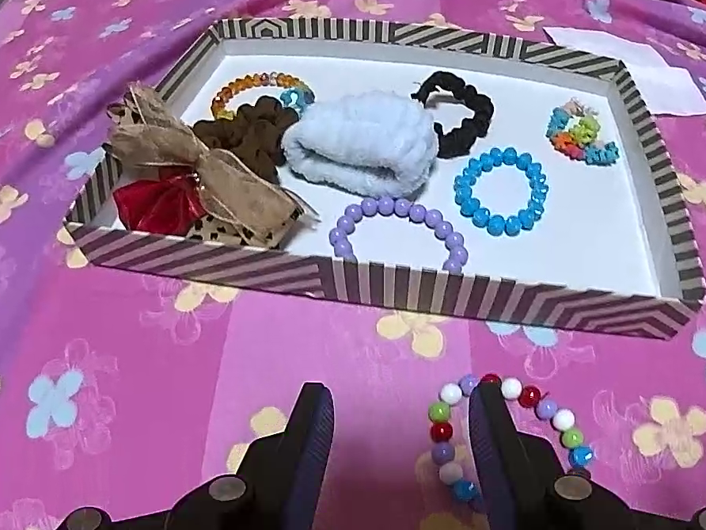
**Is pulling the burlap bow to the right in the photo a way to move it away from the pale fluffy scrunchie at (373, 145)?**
No.

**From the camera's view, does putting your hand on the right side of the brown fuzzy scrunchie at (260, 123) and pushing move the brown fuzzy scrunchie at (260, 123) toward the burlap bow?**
Yes.

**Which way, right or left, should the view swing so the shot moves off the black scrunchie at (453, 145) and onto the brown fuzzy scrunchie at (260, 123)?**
Left.

